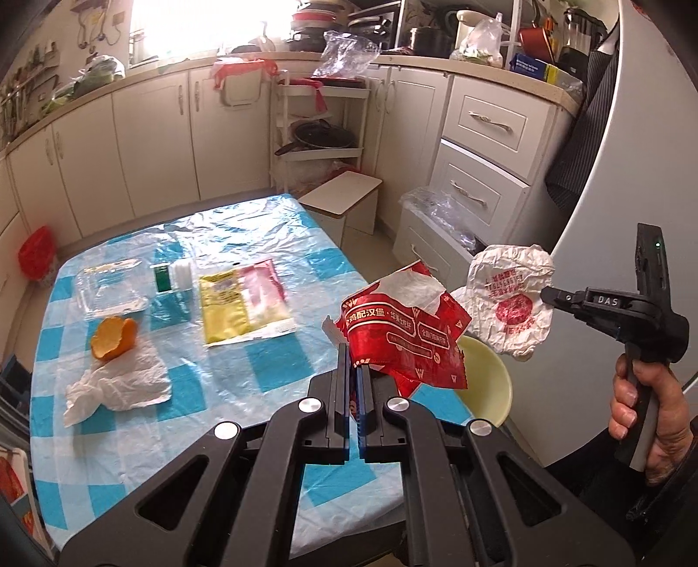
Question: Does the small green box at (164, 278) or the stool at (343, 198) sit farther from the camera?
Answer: The stool.

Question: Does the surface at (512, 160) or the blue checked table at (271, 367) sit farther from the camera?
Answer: The surface at (512, 160).

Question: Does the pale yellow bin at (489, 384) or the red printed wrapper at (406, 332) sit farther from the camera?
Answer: The pale yellow bin.

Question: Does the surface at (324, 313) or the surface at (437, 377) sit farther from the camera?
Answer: The surface at (324, 313).

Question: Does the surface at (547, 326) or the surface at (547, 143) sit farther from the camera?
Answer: The surface at (547, 143).

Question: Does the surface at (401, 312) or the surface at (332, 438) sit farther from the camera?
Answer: The surface at (401, 312).

